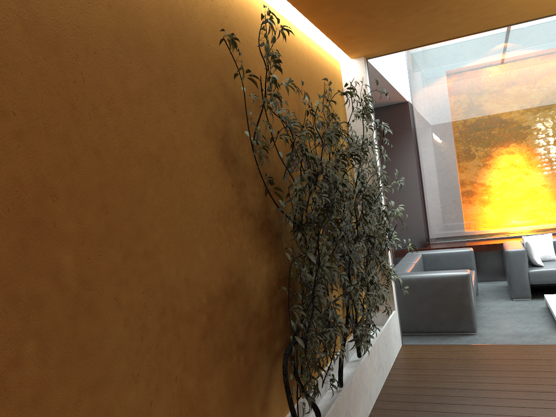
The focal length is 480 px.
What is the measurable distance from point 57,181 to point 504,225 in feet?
25.2

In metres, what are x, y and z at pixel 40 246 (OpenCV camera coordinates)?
(-0.69, 0.11, 1.41)

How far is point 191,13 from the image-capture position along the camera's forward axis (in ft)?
7.68

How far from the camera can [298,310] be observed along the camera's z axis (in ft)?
7.96

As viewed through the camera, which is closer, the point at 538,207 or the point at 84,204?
the point at 84,204

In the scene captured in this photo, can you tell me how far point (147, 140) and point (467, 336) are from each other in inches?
169

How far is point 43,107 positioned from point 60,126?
0.08 metres

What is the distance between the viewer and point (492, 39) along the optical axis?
770cm

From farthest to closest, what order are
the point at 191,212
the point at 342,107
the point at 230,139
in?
1. the point at 342,107
2. the point at 230,139
3. the point at 191,212

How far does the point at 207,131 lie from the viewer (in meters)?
2.35

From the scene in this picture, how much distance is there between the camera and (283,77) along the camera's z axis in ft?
11.1

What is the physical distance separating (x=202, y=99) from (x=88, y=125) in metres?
0.80

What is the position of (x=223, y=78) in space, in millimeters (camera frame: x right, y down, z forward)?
(-291, -694, 2570)

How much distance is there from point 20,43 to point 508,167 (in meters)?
7.72

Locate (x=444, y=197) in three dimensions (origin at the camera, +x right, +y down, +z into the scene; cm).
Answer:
(281, -19, 813)

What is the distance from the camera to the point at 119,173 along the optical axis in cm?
175

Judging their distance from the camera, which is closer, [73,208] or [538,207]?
[73,208]

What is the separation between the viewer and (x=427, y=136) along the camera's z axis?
26.8ft

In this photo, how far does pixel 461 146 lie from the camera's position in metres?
7.98

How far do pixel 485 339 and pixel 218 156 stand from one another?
3.80 metres

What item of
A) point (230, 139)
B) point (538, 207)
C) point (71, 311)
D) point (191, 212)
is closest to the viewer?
point (71, 311)

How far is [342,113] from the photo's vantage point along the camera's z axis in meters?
4.81
